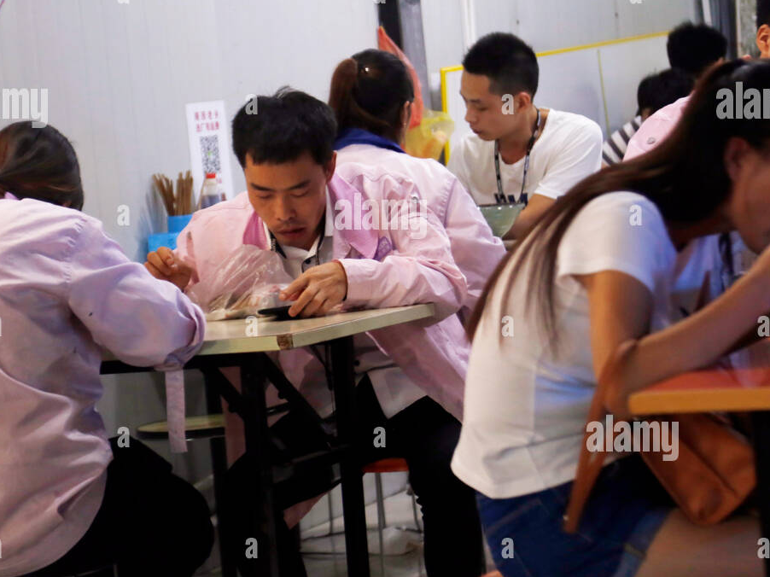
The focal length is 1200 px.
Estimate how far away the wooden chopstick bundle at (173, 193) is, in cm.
404.3
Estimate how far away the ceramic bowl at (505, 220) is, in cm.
384.6
